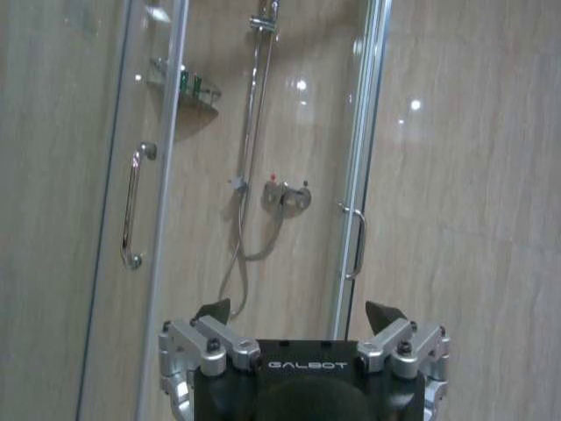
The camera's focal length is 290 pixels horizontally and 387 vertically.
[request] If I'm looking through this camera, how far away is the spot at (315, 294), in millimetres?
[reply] Approx. 1252 millimetres.
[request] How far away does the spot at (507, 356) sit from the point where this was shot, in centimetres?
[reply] Approx. 119.2 centimetres.
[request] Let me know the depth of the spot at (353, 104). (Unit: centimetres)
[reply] Approx. 94.5 centimetres.
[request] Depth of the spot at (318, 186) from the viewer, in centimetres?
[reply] Approx. 127.8 centimetres.
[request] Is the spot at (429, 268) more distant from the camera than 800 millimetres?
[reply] Yes.
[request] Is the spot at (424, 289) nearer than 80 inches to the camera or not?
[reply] Yes.
